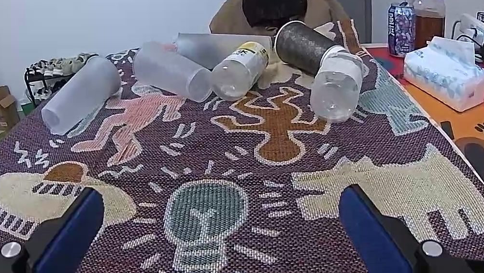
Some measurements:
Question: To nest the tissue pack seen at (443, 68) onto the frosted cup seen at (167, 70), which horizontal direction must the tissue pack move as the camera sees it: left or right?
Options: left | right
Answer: left

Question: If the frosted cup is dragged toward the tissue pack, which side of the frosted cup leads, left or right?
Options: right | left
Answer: right

